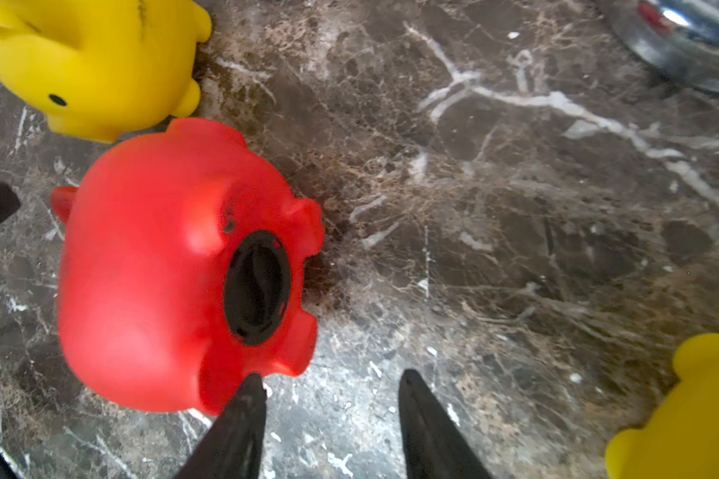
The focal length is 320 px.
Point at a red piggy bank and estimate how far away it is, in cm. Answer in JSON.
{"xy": [193, 235], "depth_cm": 10.5}
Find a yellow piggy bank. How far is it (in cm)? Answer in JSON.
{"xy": [80, 16], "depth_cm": 14.9}
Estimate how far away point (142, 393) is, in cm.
10.7
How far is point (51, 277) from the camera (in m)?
0.27
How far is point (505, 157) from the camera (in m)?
0.16
